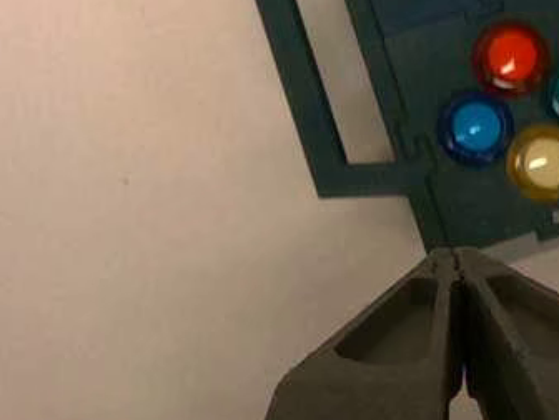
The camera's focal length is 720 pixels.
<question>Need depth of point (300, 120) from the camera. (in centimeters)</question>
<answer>31.2 cm</answer>
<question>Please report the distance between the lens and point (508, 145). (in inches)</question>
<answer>11.6 in</answer>
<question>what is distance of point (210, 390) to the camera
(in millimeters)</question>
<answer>420 mm</answer>
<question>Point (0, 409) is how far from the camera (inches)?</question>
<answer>17.4 in</answer>
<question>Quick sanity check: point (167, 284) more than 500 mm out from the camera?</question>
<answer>no</answer>
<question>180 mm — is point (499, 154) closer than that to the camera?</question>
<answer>no</answer>
